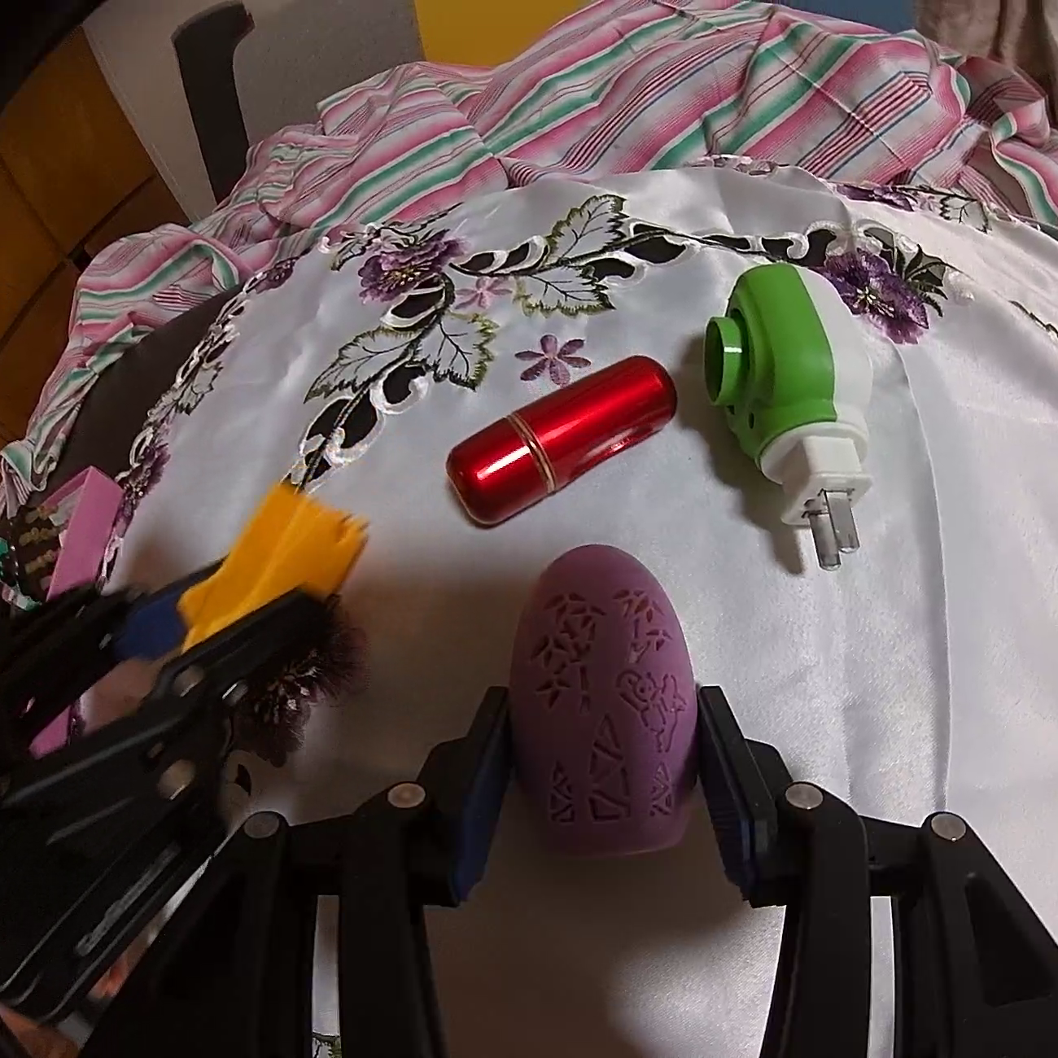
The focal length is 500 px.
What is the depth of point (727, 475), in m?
0.149
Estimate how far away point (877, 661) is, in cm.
12.1
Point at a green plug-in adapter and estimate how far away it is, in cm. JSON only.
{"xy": [789, 369], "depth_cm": 11.1}
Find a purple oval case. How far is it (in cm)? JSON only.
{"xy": [603, 688], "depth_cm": 9.9}
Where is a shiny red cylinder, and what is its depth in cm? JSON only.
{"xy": [531, 453], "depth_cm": 13.4}
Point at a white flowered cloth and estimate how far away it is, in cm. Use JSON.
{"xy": [1028, 652], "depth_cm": 11.4}
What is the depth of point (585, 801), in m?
0.093
